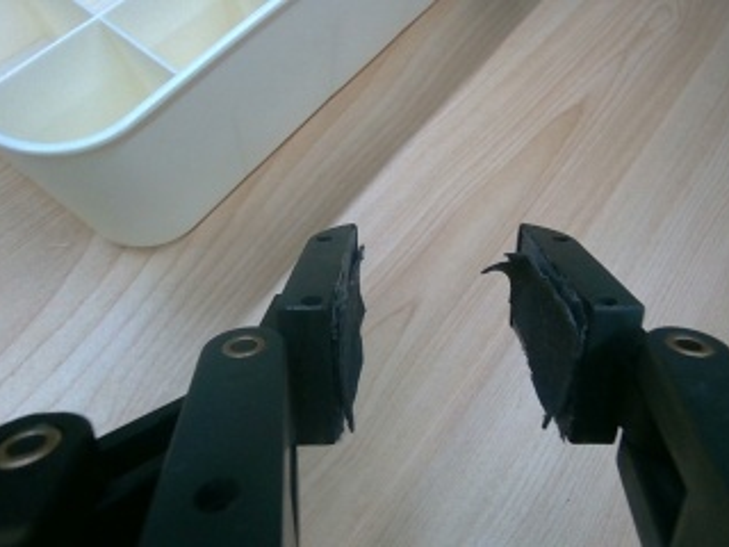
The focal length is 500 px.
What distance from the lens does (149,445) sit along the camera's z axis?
0.07 meters

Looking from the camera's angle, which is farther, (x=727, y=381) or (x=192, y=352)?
(x=192, y=352)

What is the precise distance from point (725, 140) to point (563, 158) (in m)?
0.10

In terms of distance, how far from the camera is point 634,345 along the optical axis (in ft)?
0.25

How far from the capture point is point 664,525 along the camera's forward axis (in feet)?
0.20

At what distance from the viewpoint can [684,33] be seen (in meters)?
0.27

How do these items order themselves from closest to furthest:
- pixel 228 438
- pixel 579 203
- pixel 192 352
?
pixel 228 438
pixel 192 352
pixel 579 203

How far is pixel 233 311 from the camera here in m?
0.20

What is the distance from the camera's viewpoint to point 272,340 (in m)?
0.08

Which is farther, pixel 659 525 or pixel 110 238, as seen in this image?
pixel 110 238

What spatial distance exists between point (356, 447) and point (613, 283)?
0.13 metres

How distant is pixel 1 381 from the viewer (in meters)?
0.19

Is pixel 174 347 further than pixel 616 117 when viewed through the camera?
No

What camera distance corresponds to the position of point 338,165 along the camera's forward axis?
22.7cm

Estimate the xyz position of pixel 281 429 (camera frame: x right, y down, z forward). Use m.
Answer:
(-0.010, 0.019, 0.061)

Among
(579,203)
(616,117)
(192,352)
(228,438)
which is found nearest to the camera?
(228,438)

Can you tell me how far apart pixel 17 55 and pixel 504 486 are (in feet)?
0.91

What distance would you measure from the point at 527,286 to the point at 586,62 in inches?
8.57

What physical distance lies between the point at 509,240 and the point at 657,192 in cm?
8.4

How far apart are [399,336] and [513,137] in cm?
11.6

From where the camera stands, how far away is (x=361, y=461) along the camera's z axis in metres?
0.18

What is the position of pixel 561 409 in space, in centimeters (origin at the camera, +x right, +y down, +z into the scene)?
(3.4, 2.3, 8.2)

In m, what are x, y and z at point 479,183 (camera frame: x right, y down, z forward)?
(0.054, -0.042, 0.227)
